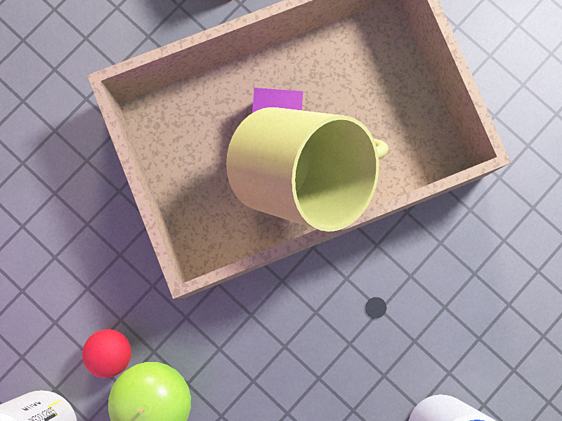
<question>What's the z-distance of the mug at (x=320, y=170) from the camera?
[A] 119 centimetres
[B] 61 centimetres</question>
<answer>[B]</answer>
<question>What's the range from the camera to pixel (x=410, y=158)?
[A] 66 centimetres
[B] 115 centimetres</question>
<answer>[A]</answer>
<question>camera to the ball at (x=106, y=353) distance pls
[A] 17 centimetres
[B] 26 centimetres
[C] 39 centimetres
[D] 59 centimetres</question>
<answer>[D]</answer>
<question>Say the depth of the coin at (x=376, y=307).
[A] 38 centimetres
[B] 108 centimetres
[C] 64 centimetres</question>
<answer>[C]</answer>
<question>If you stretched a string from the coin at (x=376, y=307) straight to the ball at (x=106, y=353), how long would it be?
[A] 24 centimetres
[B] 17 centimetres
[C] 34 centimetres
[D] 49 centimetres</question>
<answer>[A]</answer>
